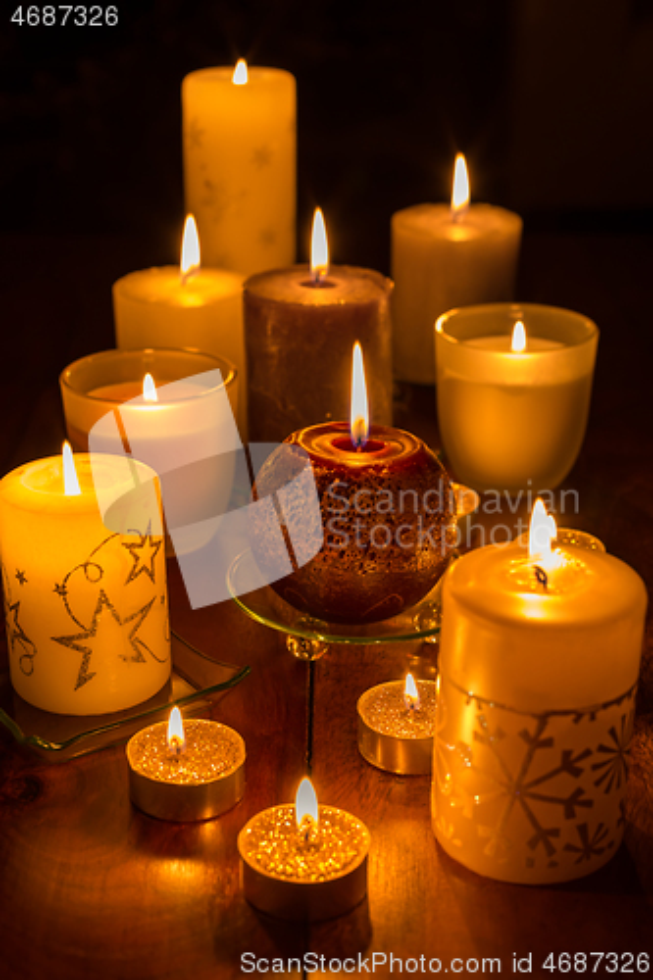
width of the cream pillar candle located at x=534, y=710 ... 2.3in.
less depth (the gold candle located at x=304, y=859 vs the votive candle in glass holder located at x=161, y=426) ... The gold candle.
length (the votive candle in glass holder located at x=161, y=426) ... 3.2in.
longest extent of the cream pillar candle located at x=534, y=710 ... 4.1in.
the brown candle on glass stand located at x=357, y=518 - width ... 2.8in.
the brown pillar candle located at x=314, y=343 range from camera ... 30.5in.
